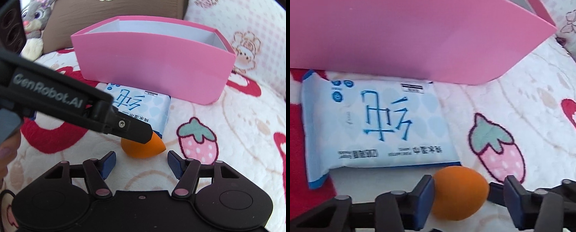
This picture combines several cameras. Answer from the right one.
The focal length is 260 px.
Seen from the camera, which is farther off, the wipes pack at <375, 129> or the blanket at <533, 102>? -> the blanket
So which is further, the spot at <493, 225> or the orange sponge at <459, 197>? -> the spot at <493, 225>
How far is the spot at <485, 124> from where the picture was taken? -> around 10.2 inches
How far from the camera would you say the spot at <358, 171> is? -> around 6.7 inches
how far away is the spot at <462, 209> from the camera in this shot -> around 6.2 inches
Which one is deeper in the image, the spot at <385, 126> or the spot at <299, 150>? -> the spot at <385, 126>
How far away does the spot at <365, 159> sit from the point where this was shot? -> around 6.1 inches
